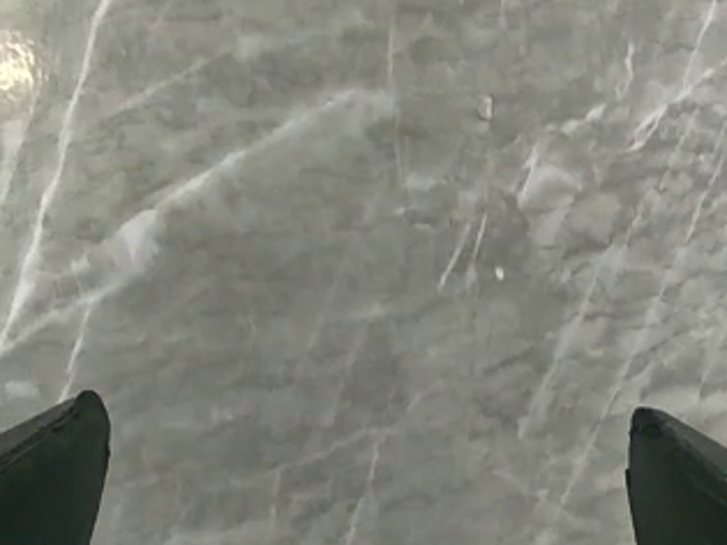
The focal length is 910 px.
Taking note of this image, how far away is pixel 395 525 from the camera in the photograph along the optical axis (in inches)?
12.20

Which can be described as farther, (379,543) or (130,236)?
(379,543)

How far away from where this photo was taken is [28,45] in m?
0.26

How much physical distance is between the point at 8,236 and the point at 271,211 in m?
0.08

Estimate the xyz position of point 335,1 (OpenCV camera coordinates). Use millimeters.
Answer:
(-8, -84, 285)

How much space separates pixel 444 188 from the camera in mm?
303

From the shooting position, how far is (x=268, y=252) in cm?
28.7

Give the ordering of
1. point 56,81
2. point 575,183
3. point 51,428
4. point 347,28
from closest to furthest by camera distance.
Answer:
point 51,428
point 56,81
point 347,28
point 575,183

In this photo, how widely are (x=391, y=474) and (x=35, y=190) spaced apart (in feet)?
0.48

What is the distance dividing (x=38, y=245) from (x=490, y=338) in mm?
150

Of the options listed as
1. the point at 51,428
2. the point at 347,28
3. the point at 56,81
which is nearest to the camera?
the point at 51,428

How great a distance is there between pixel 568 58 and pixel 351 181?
0.291ft

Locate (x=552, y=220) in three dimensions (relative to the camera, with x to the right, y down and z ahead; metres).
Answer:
(0.066, -0.018, 0.316)

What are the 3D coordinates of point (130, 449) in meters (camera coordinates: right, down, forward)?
(-0.072, 0.055, 0.279)

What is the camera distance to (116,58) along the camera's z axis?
0.877 feet

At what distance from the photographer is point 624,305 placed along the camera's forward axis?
32.9 cm

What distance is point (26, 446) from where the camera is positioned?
121mm

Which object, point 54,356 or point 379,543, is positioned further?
point 379,543

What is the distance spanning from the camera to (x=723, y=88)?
0.33 m

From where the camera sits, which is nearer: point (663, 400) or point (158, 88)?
point (158, 88)

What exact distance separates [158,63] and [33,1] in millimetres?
37

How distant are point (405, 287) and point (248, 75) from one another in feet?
0.28

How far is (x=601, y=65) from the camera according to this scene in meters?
0.32
